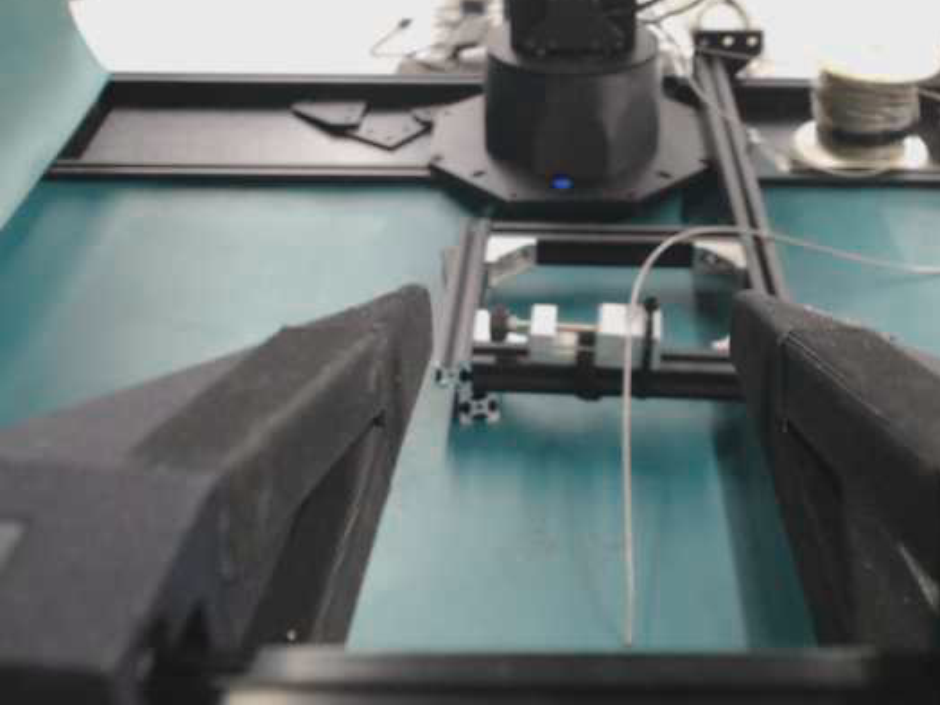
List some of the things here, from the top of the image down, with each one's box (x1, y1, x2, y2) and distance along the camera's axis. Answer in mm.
1. black metal bracket: [694, 29, 766, 75]; 966 mm
2. rope spool: [795, 50, 933, 169]; 842 mm
3. black metal bracket: [291, 100, 370, 135]; 897 mm
4. black metal bracket: [350, 109, 436, 152]; 872 mm

